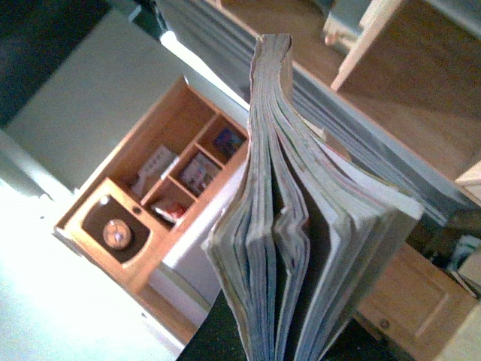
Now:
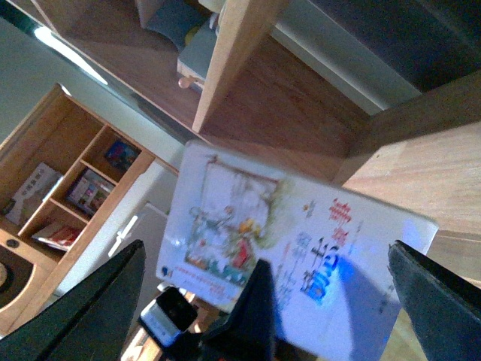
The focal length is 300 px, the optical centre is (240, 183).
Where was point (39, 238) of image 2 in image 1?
[156, 209]
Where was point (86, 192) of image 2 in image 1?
[195, 173]
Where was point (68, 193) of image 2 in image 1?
[182, 172]
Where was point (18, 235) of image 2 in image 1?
[141, 204]
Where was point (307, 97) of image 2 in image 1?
[453, 58]
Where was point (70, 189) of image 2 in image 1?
[183, 168]
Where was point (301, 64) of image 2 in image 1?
[447, 23]
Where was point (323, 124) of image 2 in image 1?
[471, 86]
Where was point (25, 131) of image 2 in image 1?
[153, 115]
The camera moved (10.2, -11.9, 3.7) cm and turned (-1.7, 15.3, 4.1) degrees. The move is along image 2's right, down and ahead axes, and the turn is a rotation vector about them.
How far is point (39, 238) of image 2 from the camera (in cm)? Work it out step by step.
Match in image 1: (156, 209)
Lens distortion: small
With the camera's turn undone = (156, 209) rotated by (1.7, -15.3, -4.1) degrees = (63, 212)
Parallax in y = 212 - 238 = -26 px
Pixels from centre = 212 - 183 = 29 px
Depth = (focal length · move down - pixels from centre · move ahead) / parallax = (300 · (-11.9) - 29 · 3.7) / (-26) = (-3570 - 107.3) / (-26) = -3677.3 / (-26) = 141.4 cm
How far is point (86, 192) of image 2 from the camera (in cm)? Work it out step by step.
Match in image 1: (195, 173)
Lens distortion: small
With the camera's turn undone = (195, 173) rotated by (1.7, -15.3, -4.1) degrees = (106, 169)
Parallax in y = 169 - 192 = -23 px
Pixels from centre = 169 - 183 = -14 px
Depth = (focal length · move down - pixels from centre · move ahead) / parallax = (300 · (-11.9) - (-14) · 3.7) / (-23) = (-3570 - (-51.8)) / (-23) = -3518.2 / (-23) = 153.0 cm
